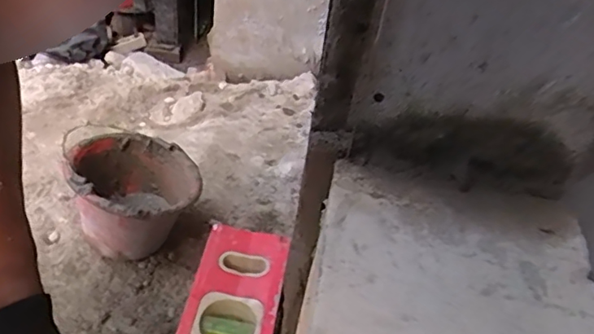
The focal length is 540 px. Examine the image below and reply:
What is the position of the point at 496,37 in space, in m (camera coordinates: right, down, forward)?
(0.071, -0.046, 0.192)

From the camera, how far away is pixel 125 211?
107.4cm

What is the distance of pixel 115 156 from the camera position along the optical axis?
127.5 centimetres

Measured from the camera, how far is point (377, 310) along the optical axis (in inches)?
6.85

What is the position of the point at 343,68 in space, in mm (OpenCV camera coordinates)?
(19, -39, 216)

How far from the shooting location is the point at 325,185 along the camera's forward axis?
0.236m

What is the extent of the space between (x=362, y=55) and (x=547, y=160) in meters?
0.089

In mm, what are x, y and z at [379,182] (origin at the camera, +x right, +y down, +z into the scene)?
(33, 6, 218)

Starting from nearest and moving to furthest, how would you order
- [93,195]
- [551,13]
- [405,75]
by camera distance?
1. [551,13]
2. [405,75]
3. [93,195]

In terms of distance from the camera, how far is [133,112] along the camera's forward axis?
1.768 metres

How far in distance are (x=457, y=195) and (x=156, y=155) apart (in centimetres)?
114.2

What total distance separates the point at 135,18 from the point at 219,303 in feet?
6.594

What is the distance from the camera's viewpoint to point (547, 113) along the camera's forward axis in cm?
21.2

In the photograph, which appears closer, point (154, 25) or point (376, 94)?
point (376, 94)

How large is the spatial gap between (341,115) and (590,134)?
0.099 metres

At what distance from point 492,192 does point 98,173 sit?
3.905 ft

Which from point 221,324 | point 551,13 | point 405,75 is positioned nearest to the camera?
point 551,13

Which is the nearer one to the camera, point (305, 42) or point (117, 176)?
point (117, 176)

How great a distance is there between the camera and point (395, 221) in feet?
0.666

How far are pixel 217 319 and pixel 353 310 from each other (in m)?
0.193

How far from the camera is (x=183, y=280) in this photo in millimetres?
1214

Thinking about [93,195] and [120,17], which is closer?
[93,195]

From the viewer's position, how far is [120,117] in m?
1.754
